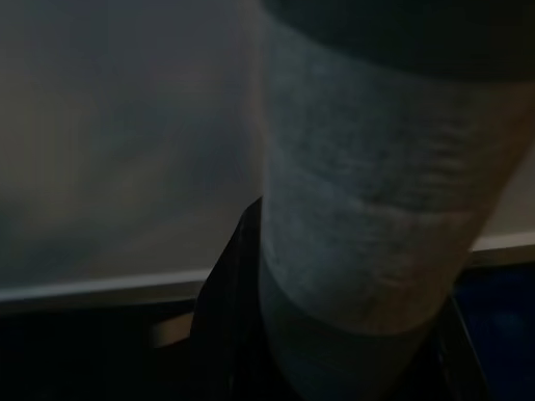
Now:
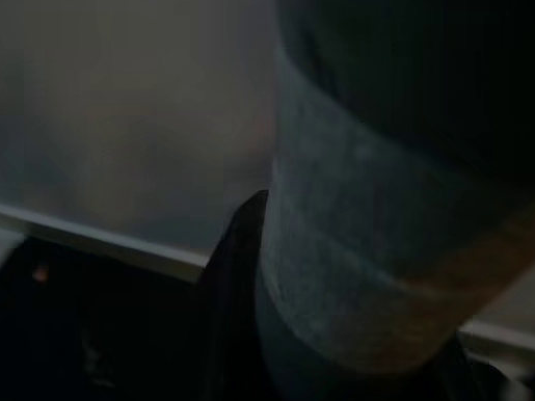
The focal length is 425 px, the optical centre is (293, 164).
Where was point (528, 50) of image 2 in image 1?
on the gripper
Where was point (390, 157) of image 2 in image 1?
on the gripper
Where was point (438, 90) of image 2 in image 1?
on the gripper
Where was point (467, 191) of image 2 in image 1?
on the gripper
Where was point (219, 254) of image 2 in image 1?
on the gripper
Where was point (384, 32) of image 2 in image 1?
on the gripper
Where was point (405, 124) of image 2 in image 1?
on the gripper
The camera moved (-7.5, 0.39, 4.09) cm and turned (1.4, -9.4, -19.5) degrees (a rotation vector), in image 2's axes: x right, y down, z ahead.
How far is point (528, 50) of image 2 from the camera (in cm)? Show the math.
Same point in image 1: it moves with the camera, so can't triangulate
Depth ≈ 4.1 cm
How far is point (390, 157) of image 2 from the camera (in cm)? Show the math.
Same point in image 1: it moves with the camera, so can't triangulate
Depth ≈ 5.5 cm
